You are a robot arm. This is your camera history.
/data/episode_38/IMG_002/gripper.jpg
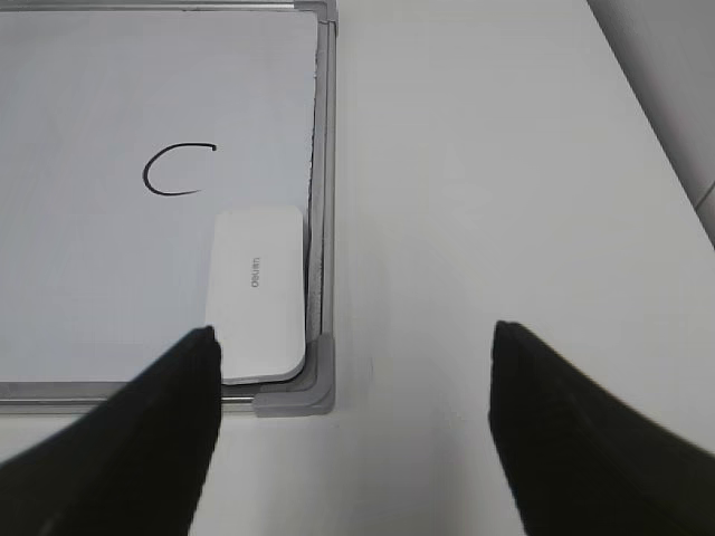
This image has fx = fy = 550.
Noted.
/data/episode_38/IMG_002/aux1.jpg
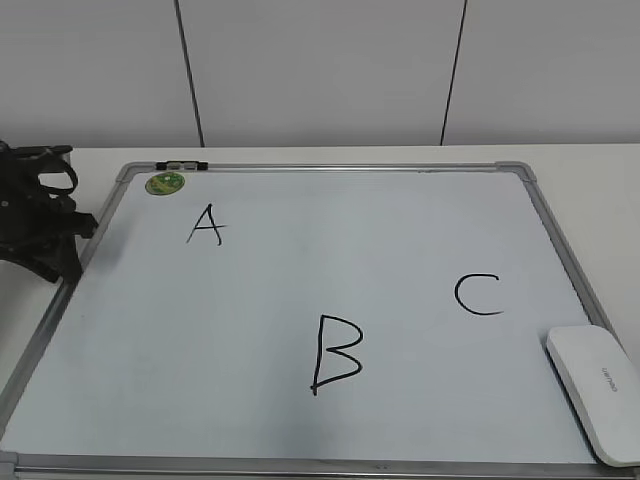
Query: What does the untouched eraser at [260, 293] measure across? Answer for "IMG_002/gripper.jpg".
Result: Probably around 6.5 cm.
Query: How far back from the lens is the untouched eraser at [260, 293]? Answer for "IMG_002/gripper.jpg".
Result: 35.3 cm or so.
